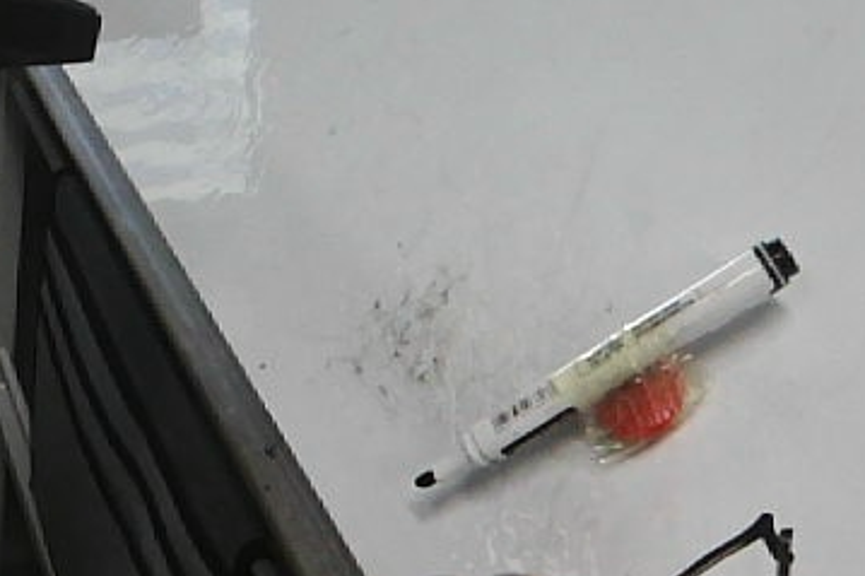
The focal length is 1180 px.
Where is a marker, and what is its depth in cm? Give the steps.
Location: (755, 275)
Edges: (414, 484), (789, 255)
Size in pixels = sqrt((789 - 414)^2 + (484 - 255)^2) = 439 px
Actual size ≈ 14.4 cm
Distance = focal length * actual size / size in pixels = 1180 * 14.4 / 439 = 38.7 cm
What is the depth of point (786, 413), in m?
0.350
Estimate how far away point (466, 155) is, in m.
0.477
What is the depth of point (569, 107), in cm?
46.0
